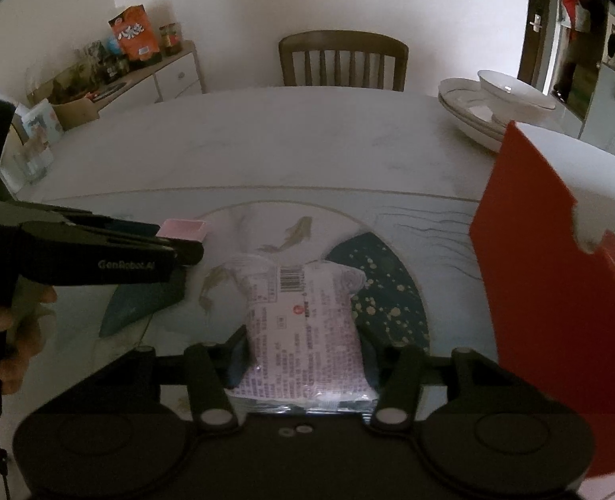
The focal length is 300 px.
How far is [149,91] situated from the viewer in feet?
2.494

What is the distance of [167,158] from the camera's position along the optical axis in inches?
14.01

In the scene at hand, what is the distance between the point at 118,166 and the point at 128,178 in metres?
0.059

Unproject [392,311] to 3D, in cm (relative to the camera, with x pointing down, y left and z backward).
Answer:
(4.2, -5.9, -19.4)

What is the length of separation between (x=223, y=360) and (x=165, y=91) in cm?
107.0

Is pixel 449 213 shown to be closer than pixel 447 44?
Yes

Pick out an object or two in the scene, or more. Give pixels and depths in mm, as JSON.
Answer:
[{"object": "red box", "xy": [543, 289], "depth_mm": 123}, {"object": "white printed packet", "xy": [306, 333], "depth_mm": 122}, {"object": "fish-patterned mat", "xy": [391, 309], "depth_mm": 195}]

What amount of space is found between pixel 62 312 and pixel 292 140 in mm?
324

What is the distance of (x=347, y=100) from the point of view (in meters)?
0.429

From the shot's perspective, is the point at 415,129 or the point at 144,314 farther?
the point at 415,129

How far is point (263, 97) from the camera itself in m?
0.463

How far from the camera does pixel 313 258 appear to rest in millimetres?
228

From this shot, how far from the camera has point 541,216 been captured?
12.8 cm

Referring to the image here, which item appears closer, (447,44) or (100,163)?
(100,163)

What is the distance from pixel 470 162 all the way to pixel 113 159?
0.515 meters

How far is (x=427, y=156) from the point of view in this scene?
315 millimetres

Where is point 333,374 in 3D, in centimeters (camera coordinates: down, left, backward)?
(5.1, -1.1, -11.4)

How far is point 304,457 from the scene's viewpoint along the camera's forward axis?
0.139 ft
